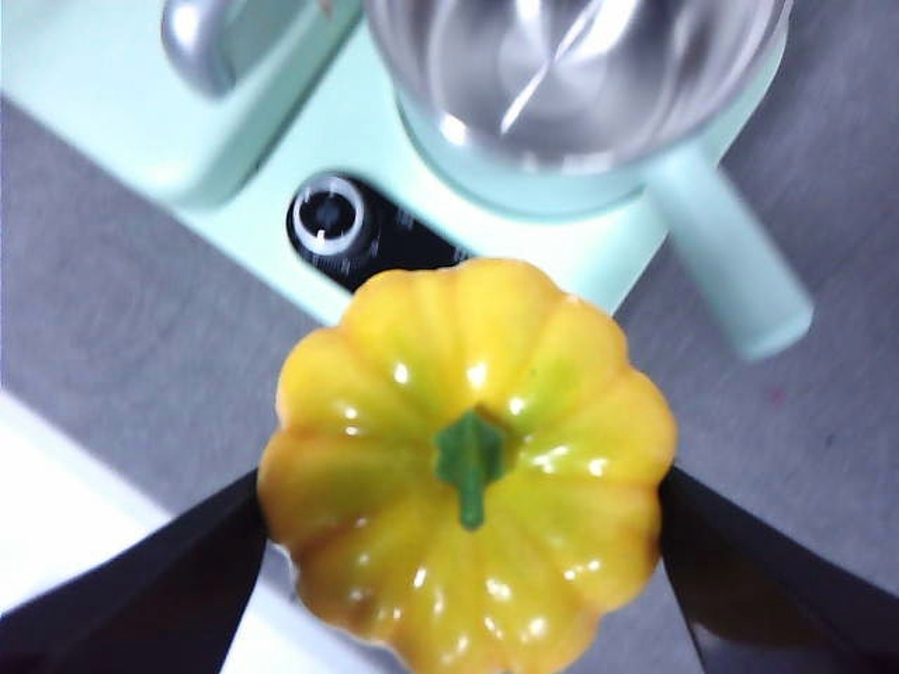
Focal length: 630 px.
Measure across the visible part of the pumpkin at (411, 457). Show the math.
True size ≈ 6.8 cm
Endpoints: (271, 436), (656, 494)
Size in the image = √((656 − 271)² + (494 − 436)²) = 389 px
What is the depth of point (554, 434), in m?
0.109
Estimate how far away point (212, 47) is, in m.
0.257
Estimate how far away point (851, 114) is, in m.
0.359
